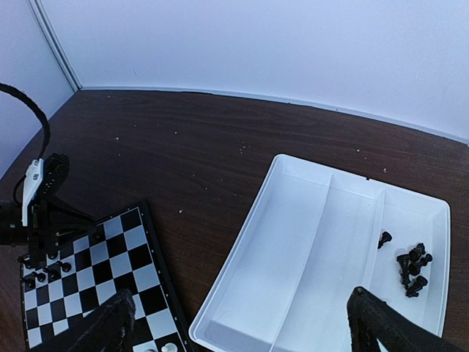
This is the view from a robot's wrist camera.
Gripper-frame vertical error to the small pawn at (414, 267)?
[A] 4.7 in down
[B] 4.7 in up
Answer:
[A] 4.7 in down
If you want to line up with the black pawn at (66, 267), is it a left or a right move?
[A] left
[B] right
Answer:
[A] left
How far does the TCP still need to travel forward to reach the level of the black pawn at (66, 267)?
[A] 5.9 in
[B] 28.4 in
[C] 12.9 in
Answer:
[A] 5.9 in
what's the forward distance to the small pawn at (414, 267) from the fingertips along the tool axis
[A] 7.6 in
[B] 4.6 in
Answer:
[B] 4.6 in
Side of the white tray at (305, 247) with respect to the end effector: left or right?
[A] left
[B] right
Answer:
[B] right
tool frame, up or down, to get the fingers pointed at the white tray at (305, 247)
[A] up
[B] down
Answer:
[B] down
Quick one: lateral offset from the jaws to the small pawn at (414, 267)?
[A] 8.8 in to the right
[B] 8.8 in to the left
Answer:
[A] 8.8 in to the right
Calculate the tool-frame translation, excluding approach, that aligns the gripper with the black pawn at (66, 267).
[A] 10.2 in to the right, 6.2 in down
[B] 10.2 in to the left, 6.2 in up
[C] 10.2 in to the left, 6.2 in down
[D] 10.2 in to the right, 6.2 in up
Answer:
[C] 10.2 in to the left, 6.2 in down
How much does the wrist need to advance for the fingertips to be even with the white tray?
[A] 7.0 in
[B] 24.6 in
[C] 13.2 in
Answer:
[A] 7.0 in
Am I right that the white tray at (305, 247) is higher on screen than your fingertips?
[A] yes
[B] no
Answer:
[A] yes
